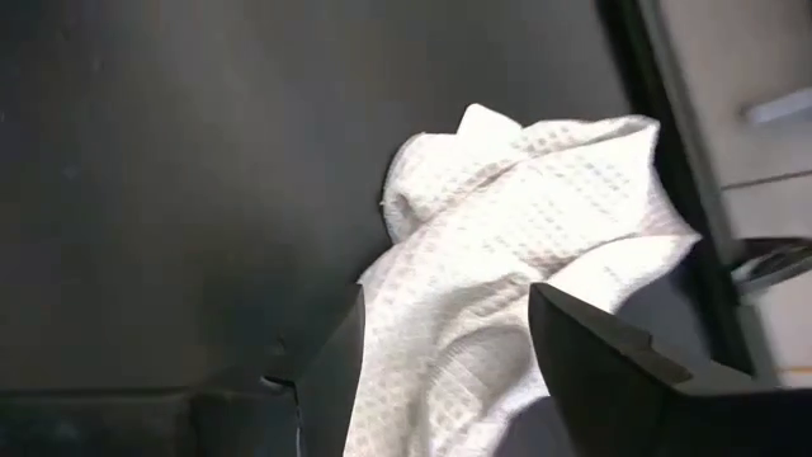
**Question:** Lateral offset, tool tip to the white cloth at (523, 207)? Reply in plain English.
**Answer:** About 1.8 in right.

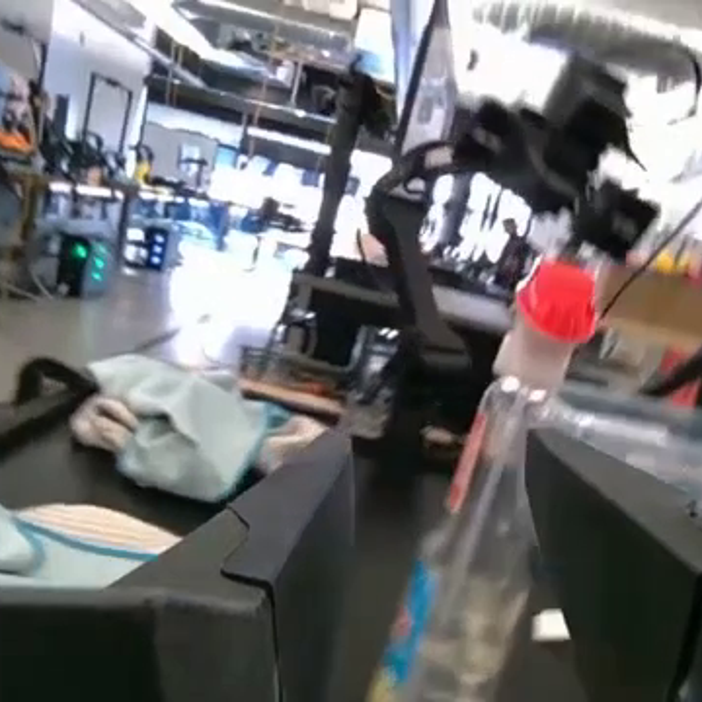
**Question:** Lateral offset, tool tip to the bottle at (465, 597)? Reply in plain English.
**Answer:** About 1.0 in right.

